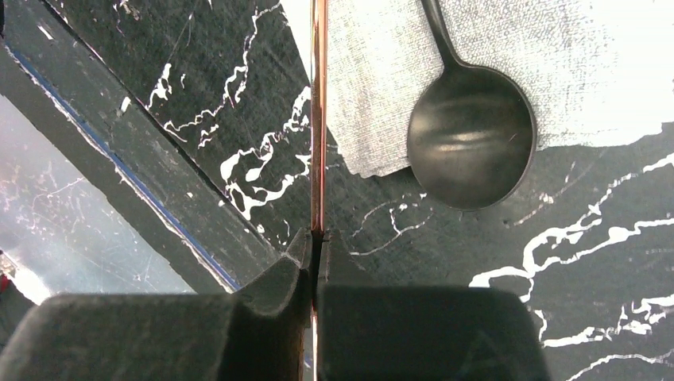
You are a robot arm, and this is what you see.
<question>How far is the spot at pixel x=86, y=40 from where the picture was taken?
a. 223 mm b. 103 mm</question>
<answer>a</answer>
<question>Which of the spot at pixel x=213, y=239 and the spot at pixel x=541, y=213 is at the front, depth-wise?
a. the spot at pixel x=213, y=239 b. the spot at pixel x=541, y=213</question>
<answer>b</answer>
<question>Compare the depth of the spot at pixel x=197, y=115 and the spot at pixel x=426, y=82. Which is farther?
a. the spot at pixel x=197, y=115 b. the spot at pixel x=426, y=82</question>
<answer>a</answer>
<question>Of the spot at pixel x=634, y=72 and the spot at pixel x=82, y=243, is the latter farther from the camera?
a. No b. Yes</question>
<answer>b</answer>
